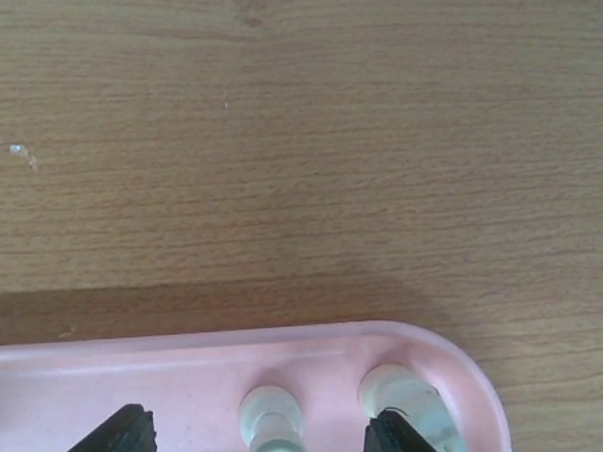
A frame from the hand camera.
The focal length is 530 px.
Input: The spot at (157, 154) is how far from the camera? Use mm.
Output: 135 mm
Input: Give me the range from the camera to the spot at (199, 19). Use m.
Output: 0.137 m
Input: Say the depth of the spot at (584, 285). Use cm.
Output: 15.2 cm
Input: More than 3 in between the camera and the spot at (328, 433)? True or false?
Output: True
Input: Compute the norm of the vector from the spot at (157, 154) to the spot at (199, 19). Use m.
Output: 0.036 m
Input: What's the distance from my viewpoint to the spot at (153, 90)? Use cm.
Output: 13.5 cm
